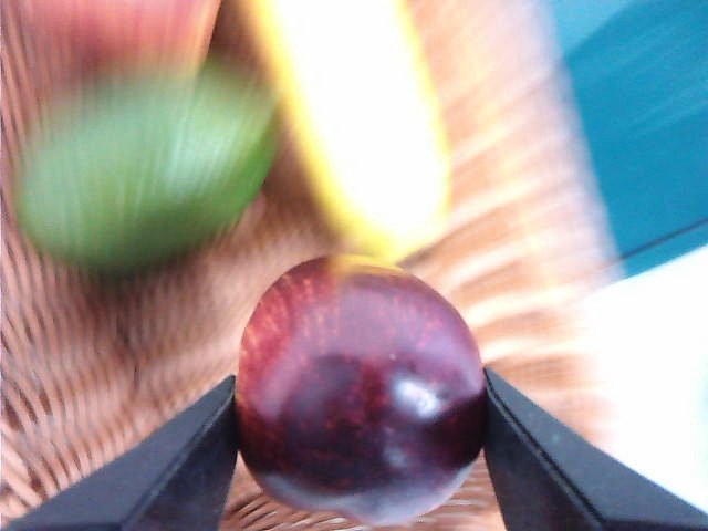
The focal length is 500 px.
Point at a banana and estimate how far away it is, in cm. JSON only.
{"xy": [347, 121], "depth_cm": 17.1}
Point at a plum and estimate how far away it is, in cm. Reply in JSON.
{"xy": [362, 386], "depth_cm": 9.4}
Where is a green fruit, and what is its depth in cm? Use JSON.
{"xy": [138, 172], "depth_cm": 14.9}
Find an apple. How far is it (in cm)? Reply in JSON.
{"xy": [111, 33], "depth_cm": 14.9}
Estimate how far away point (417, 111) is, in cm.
17.5
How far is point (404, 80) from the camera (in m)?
0.174
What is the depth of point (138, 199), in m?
0.152
